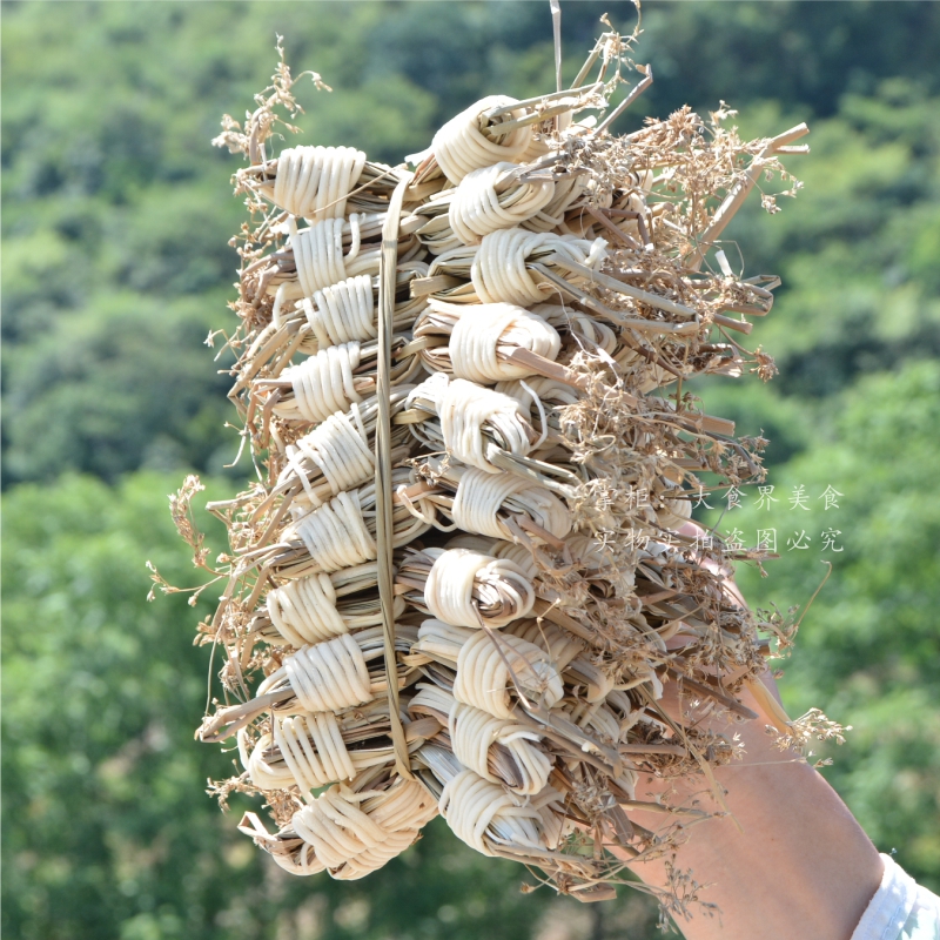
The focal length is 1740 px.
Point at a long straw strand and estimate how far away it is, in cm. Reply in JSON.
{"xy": [384, 461], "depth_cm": 52.1}
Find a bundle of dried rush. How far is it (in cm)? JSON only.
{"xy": [485, 477], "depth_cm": 49.9}
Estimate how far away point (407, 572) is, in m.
0.525
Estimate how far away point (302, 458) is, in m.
0.533
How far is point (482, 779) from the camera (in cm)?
50.9
